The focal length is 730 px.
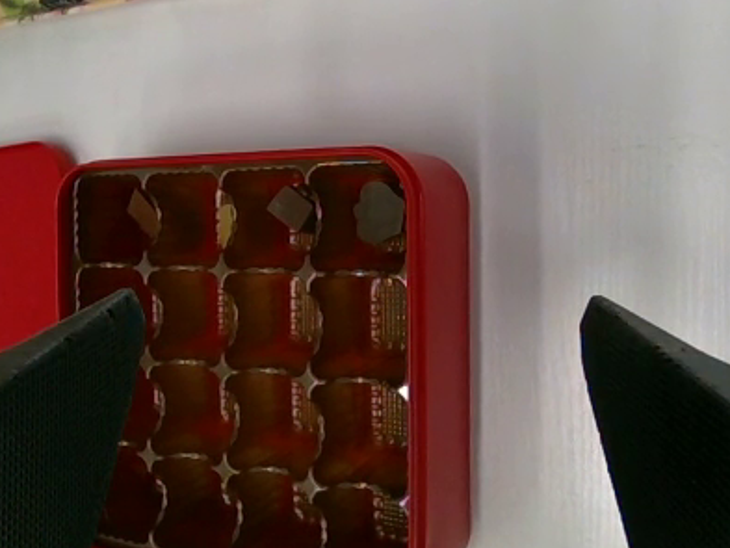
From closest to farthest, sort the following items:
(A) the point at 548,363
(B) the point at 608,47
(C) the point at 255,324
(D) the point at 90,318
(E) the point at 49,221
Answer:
(D) the point at 90,318
(B) the point at 608,47
(A) the point at 548,363
(C) the point at 255,324
(E) the point at 49,221

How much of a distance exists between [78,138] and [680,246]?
320mm

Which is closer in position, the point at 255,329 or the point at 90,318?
the point at 90,318

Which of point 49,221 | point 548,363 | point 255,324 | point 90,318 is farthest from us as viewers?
point 49,221

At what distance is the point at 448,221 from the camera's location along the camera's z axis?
0.288m

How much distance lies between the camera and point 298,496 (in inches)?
13.04

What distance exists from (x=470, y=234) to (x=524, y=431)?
0.281ft

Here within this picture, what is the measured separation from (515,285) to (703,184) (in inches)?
3.25

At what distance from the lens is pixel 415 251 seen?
0.265 meters

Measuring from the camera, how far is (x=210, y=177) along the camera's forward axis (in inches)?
12.39

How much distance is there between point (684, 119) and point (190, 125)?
23.6 centimetres

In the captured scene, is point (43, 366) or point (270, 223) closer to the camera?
point (43, 366)

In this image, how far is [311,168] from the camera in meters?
0.285

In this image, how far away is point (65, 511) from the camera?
117 mm

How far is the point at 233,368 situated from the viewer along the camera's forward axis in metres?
0.327

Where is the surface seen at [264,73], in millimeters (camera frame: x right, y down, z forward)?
(-49, -98, 351)

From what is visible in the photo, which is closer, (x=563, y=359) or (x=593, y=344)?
(x=593, y=344)

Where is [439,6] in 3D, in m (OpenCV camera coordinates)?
(0.032, -0.116, 0.308)

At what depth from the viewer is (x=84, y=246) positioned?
345mm

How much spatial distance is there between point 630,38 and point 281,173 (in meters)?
0.151

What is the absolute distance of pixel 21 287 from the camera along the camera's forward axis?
0.438 m

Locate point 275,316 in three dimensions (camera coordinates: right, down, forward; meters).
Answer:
(-0.040, 0.019, 0.331)

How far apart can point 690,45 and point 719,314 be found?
0.102 meters
